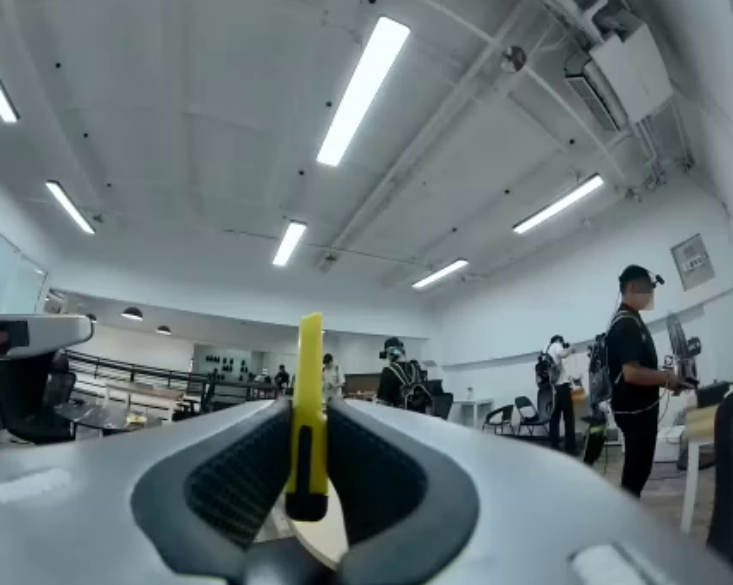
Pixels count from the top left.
point [380, 40] z-depth: 1.1 meters
deeper object, point [460, 275] vs point [150, 261]: Point [460, 275]
line length point [179, 258] to point [380, 40]: 4.8 meters
point [151, 323] observed depth: 5.6 meters
Euclidean distance point [275, 309] to point [455, 256]: 3.8 meters
straight-line distance point [150, 261] to point [460, 275]: 6.3 meters
more distant: point [179, 258] or point [455, 256]: Point [455, 256]
depth reading for point [275, 309]: 4.9 meters
